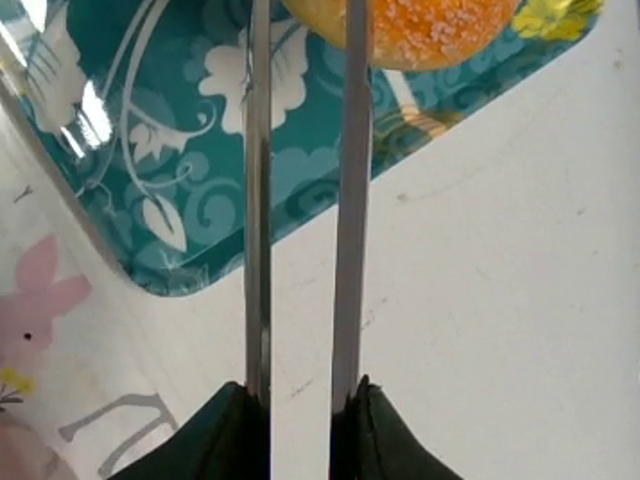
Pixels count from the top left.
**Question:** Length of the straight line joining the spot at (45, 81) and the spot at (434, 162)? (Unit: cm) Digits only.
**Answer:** 17.6

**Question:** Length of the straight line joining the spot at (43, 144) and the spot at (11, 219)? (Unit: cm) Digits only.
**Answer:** 2.9

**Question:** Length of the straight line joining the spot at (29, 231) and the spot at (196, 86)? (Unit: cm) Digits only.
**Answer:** 7.9

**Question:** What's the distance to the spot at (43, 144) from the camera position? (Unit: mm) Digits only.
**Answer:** 240

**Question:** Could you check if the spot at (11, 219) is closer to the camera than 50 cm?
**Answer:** yes

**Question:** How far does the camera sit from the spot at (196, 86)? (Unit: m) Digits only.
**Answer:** 0.267

